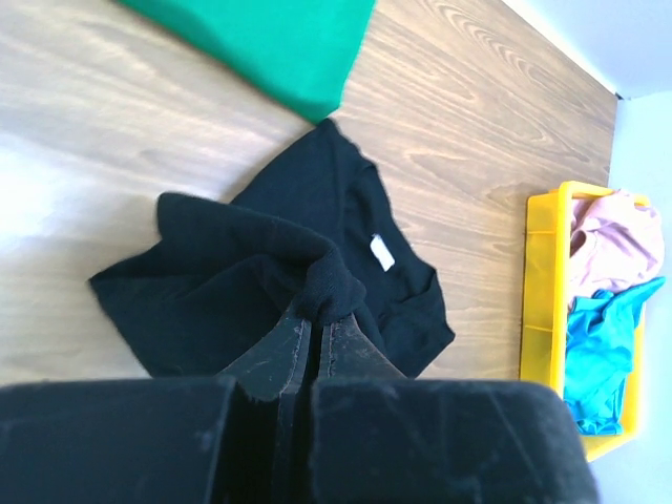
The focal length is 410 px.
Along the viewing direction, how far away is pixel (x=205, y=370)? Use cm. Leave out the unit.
28.6

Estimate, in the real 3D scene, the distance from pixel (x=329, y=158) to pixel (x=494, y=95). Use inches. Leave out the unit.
10.6

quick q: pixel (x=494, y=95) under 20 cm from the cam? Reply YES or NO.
NO

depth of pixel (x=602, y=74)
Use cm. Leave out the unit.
63.5

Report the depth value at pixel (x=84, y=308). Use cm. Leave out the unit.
27.2

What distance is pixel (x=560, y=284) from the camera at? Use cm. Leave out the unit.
49.4

